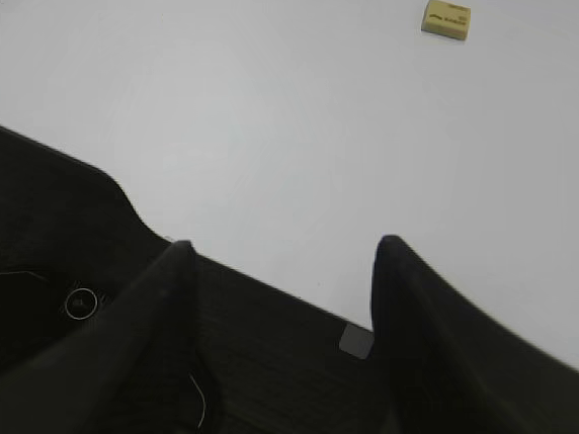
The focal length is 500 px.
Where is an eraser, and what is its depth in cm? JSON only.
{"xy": [444, 18], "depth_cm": 36.2}
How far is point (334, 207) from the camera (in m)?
0.324
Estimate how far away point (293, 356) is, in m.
0.961
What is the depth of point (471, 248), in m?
0.321
